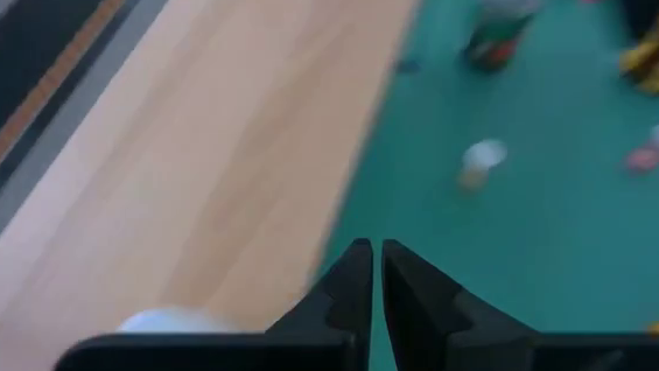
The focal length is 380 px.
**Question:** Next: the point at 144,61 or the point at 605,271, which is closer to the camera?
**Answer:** the point at 144,61

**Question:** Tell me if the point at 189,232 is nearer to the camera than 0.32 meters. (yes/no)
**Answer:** yes

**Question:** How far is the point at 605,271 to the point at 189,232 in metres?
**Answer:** 0.365 meters

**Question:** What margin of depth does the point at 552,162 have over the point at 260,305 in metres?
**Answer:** 0.176 meters

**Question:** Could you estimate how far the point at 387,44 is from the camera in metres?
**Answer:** 0.282 meters

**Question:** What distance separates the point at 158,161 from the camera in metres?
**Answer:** 0.258 meters

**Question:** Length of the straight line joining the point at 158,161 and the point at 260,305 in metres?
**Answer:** 0.122 meters

